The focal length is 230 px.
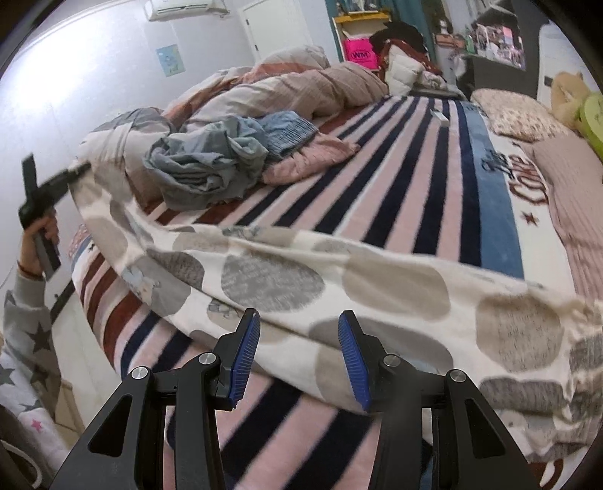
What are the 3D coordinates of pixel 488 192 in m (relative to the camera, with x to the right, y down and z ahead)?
(0.337, -0.112, 0.288)

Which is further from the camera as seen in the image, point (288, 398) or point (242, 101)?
point (242, 101)

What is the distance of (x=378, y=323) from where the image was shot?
183 millimetres

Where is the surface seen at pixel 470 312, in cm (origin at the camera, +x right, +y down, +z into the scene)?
(16.2, 5.2, 16.7)

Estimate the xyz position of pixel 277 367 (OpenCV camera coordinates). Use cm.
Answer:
(-1.5, 9.0, 17.4)

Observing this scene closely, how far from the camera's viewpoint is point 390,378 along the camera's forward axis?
66 millimetres

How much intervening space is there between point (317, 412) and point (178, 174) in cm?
46.1

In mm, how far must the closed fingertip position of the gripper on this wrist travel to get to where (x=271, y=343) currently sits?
71

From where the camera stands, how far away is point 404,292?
20.0 centimetres

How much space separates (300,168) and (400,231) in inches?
9.38

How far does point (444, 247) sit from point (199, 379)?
28.9 cm

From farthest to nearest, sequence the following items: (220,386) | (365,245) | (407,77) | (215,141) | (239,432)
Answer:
(407,77), (215,141), (365,245), (239,432), (220,386)

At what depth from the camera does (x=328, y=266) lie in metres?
0.236

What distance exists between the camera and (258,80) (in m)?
0.622

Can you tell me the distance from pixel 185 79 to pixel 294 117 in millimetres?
2514

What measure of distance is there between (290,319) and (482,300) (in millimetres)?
185

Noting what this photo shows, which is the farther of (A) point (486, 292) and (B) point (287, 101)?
(B) point (287, 101)

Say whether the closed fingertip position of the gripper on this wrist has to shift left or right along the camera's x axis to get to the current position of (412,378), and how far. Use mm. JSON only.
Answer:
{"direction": "right", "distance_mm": 38}

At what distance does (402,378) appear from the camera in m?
0.063

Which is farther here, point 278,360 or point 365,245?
point 365,245

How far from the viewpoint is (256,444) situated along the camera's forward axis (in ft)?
0.482

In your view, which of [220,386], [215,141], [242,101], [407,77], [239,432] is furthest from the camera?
[407,77]

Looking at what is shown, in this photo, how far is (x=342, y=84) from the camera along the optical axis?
2.108 feet

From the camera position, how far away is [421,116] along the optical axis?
24.11 inches

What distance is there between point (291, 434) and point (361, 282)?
0.502 ft

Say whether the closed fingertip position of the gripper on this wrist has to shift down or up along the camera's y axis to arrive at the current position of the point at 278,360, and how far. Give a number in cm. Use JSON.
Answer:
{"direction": "down", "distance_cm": 4.8}

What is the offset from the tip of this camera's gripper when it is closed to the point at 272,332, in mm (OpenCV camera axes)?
(-22, 30, 66)
